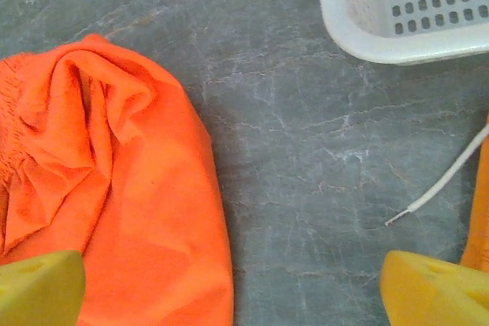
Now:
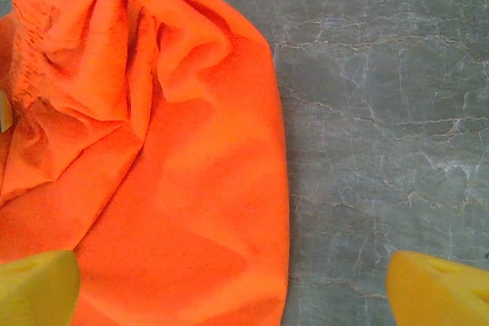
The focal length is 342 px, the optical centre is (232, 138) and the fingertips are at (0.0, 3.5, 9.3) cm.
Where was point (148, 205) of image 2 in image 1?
[119, 230]
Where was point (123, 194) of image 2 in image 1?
[101, 226]
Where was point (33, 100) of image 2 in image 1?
[23, 158]
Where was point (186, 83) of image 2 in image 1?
[126, 127]
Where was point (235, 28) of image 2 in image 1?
[157, 77]
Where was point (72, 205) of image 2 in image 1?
[63, 244]
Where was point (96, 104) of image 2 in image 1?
[65, 154]
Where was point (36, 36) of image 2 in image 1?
[13, 105]
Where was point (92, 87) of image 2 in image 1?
[60, 140]
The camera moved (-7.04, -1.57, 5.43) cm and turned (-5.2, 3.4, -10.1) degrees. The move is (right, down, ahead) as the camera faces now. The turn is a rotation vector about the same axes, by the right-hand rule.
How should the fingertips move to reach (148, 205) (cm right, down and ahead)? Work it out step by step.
Match in image 1: (119, 230)
Lens distortion: small
Without the rotation = (119, 230) rotated by (5.2, -3.4, 10.1) degrees = (86, 176)
Parallax in x = 86 - 148 = -62 px
Pixels from centre = 86 - 232 = -146 px
Depth = (focal length * move right - pixels from centre * move ahead) / parallax = (342 * (-7.04) - (-146) * 5.43) / (-62) = (-2407.68 - (-792.78)) / (-62) = -1614.9 / (-62) = 26.0 cm
Right of the camera = (x - centre x) * depth / focal length = (148 - 232) * 26.0 / 342 = -6.4 cm
Down from the camera = (y - centre y) * depth / focal length = (205 - 138) * 26.0 / 342 = 5.1 cm
From the fingertips = (right, down, depth) - fingertips = (-6.4, 5.1, 26.0) - (0.0, 3.5, 9.3) = (-6.4, 1.6, 16.7) cm
Between the fingers? no
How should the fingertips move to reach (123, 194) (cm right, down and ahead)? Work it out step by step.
Match in image 1: (101, 226)
Lens distortion: small
Without the rotation = (101, 226) rotated by (5.2, -3.4, 10.1) degrees = (69, 169)
Parallax in x = 69 - 123 = -54 px
Pixels from centre = 69 - 232 = -163 px
Depth = (focal length * move right - pixels from centre * move ahead) / parallax = (342 * (-7.04) - (-163) * 5.43) / (-54) = (-2407.68 - (-885.09)) / (-54) = -1522.59 / (-54) = 28.2 cm
Right of the camera = (x - centre x) * depth / focal length = (123 - 232) * 28.2 / 342 = -9.0 cm
Down from the camera = (y - centre y) * depth / focal length = (194 - 138) * 28.2 / 342 = 4.6 cm
From the fingertips = (right, down, depth) - fingertips = (-9.0, 4.6, 28.2) - (0.0, 3.5, 9.3) = (-9.0, 1.1, 18.9) cm
Between the fingers? no
